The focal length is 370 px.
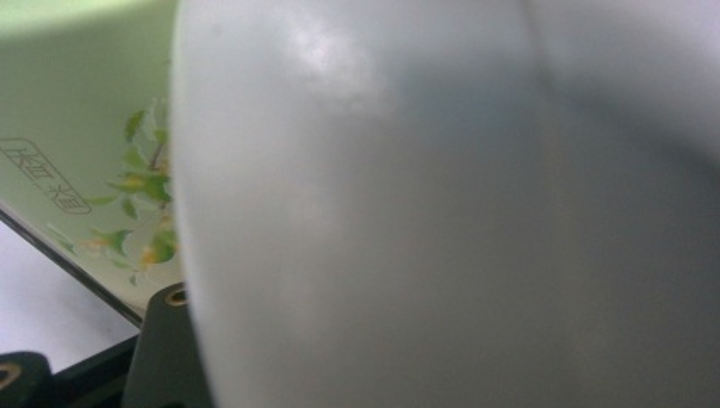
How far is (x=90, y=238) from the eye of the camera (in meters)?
0.103

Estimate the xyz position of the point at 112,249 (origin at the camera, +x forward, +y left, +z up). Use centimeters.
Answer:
(10.8, 7.3, -1.3)

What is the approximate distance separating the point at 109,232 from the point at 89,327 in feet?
0.503

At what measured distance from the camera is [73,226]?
0.325ft

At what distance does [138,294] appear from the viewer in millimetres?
117

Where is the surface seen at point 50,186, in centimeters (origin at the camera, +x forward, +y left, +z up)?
(8.7, 7.4, 0.4)

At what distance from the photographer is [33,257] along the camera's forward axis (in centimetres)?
23.7

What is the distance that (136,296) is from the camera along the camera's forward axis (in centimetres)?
11.7

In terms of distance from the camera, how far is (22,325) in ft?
0.695

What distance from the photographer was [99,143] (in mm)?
85

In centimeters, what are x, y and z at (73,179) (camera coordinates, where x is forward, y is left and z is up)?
(8.8, 6.9, 0.6)

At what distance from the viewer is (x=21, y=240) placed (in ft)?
0.803

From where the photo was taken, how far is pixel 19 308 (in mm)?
217
